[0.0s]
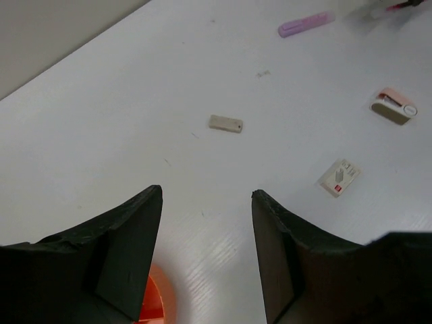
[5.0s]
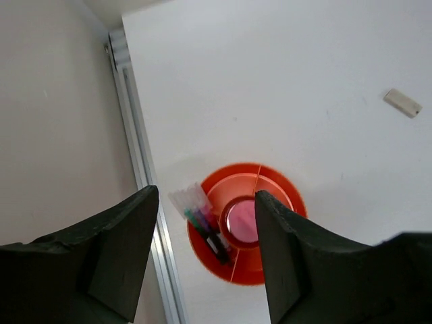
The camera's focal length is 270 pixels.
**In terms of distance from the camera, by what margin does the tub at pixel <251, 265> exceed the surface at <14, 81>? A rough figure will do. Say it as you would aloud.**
Sixty-eight millimetres.

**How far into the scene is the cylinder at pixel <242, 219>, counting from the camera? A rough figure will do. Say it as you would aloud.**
Two hundred sixty-four millimetres.

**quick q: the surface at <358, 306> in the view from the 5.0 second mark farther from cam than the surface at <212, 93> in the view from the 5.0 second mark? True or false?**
False.

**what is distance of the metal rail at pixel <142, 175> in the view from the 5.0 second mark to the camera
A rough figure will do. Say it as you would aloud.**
Four hundred seventy-six millimetres.

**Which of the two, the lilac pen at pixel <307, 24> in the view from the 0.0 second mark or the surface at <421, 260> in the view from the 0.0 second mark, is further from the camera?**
The lilac pen at pixel <307, 24> in the view from the 0.0 second mark.

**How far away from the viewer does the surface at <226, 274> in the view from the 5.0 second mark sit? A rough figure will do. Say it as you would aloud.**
Three hundred twenty-five millimetres.

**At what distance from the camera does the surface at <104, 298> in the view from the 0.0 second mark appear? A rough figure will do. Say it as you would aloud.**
Seventy-seven millimetres.

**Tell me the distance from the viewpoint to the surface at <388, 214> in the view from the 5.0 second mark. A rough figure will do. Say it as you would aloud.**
Three hundred ninety-five millimetres.

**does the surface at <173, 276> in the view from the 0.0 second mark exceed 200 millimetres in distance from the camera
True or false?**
True.

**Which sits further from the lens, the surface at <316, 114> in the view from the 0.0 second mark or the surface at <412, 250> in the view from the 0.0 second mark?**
The surface at <316, 114> in the view from the 0.0 second mark.

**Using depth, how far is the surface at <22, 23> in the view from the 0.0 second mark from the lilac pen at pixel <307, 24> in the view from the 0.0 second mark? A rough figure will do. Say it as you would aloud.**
Five hundred eight millimetres.

